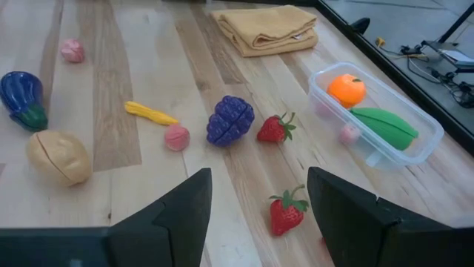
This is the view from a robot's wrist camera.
<question>Along the tool's pointing axis, how far past the tip is the tan cloth located at (x=265, y=30), in centimetres? Digits only.</question>
<answer>37.2</answer>
<question>Should the end effector go left or right so it's aligned with the orange fruit?</question>
<answer>right</answer>
<question>Is the gripper more to the left than the strawberry located at (x=286, y=208) is? (yes/no)</question>
<answer>Yes</answer>
<question>To line the hand up with the tan cloth located at (x=265, y=30), how far left or right, and how far up or down, in centimetres? Digits only. Count left and up as positive.</question>
<answer>[-3.8, +7.9]</answer>
<question>Move the end effector until it points at the eggplant located at (x=20, y=84) — how far in each direction, sideways and vertical, in centimetres? Digits only. Use signs: + is left and up.</question>
<answer>[+23.8, +1.7]</answer>
<question>How far is the strawberry located at (x=286, y=208) from the tool's pointing line, up or down, in the wrist camera image, in centimetres? Digits only. Use signs: + is up.</question>
<answer>-9.0</answer>
